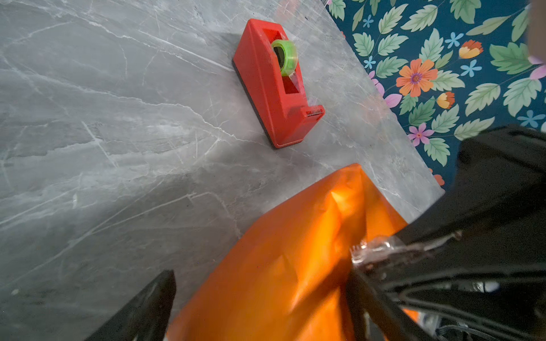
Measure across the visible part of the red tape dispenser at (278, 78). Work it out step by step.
Actual span ≈ 7.8 cm
Edge pixels: (247, 93), (299, 69)
Apparent span = √((299 − 247)² + (93 − 69)²) = 57 px
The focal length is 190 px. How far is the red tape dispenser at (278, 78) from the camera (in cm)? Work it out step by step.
Depth = focal length × actual span ÷ apparent span = 190 × 7.8 ÷ 57 = 26.0 cm
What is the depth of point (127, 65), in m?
0.215
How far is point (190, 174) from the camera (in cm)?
20.3
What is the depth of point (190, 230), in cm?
18.4
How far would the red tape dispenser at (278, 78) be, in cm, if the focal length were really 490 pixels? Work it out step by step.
Depth = focal length × actual span ÷ apparent span = 490 × 7.8 ÷ 57 = 67.1 cm
